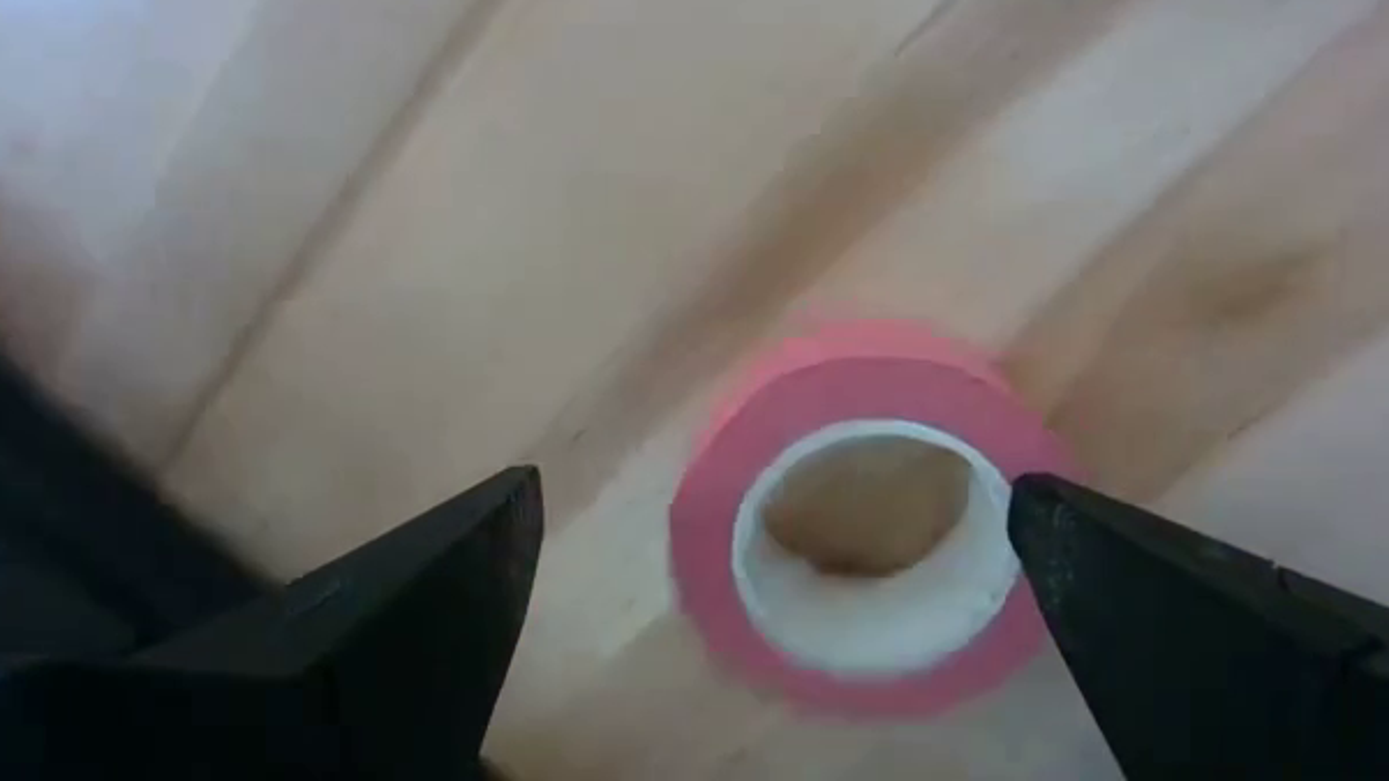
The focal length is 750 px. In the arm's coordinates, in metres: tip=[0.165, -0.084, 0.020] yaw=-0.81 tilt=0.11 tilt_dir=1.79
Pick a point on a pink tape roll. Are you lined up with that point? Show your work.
Pink tape roll: at (860, 530)
Spot straight below the gripper: (785, 486)
Gap right in the picture ≈ 0.015 m
Gap up in the picture ≈ -0.021 m
Picture right, in the arm's axes = (cos(yaw), sin(yaw)) = (cos(-0.81), sin(-0.81)) = (0.689, -0.724)
Picture up, in the arm's axes = (-sin(yaw), cos(yaw)) = (0.724, 0.689)
Move = gap right × picture right + gap up × picture up = 0.015 × (0.689, -0.724) + (-0.021) × (0.724, 0.689) = (-0.005, -0.025) m
Goal = tip + move = (0.165, -0.084) + (-0.005, -0.025) = (0.160, -0.109) m
Distance to move = √((-0.005)² + (-0.025)²) = 0.025 m
Lined up (within 0.02 m)? 0.025 ≥ 0.02, so no
